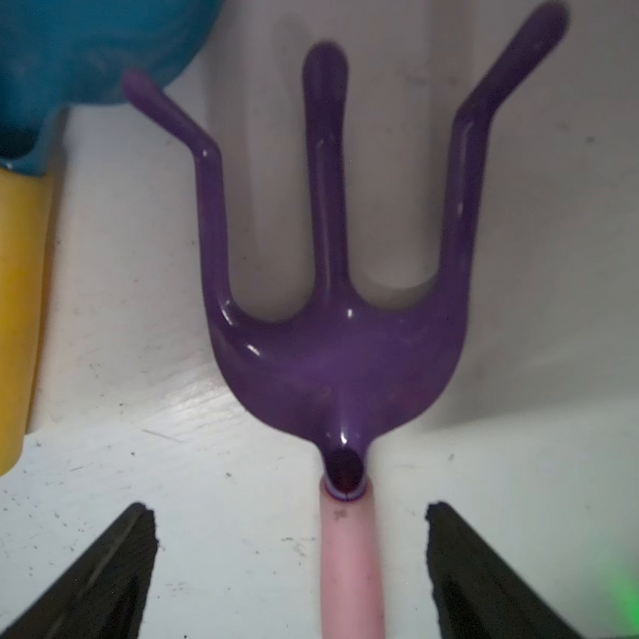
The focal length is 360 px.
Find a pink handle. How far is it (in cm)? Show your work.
Position in the image: (349, 564)
Opposite edges: (321, 560), (378, 560)
Apparent size = 378 − 321 = 57 px
Real size ≈ 1.9 cm
Distance = focal length × real size / apparent size = 360 × 1.9 / 57 = 12.0 cm
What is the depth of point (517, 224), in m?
0.089
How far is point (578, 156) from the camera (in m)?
0.083
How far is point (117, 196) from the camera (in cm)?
9.8
